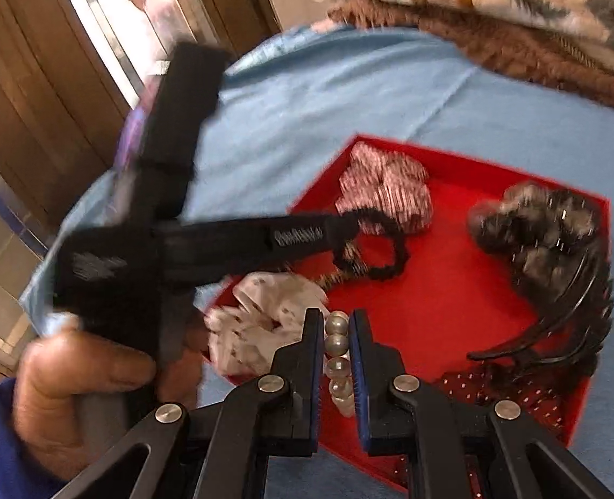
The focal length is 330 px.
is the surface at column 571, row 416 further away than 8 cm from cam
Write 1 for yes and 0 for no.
1
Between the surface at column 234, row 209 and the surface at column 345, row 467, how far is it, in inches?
About 10.1 in.
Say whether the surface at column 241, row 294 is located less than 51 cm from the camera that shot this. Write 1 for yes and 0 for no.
1
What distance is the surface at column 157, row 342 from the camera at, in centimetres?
About 11.3 cm.
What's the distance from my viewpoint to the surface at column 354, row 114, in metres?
About 0.386 m.
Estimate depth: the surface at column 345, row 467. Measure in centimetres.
About 16.3 cm.
